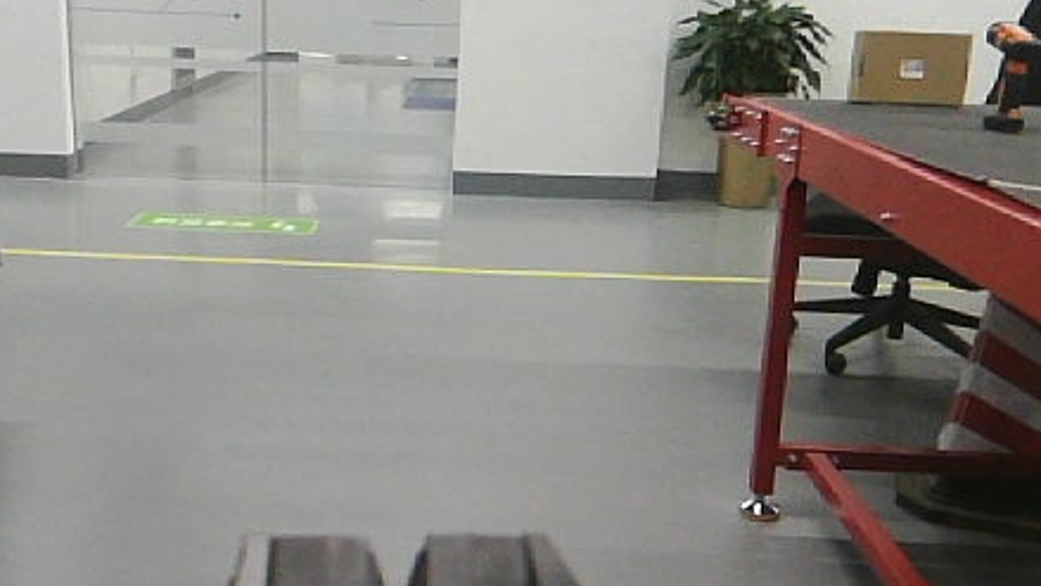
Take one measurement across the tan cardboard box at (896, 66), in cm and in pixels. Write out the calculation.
Physical size ≈ 22.9 cm
Endpoints: (853, 65), (967, 70)
Size in the image = √((967 − 853)² + (70 − 65)²) = 114 px
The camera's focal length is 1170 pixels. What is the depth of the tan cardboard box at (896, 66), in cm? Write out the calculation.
Depth = focal length × physical size ÷ size in the image = 1170 × 22.9 ÷ 114 = 235.0 cm
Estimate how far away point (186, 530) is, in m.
2.179
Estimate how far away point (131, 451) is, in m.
2.521
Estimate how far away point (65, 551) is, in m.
2.089
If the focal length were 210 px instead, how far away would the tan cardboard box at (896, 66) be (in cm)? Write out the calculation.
Depth = focal length × physical size ÷ size in the image = 210 × 22.9 ÷ 114 = 42.2 cm
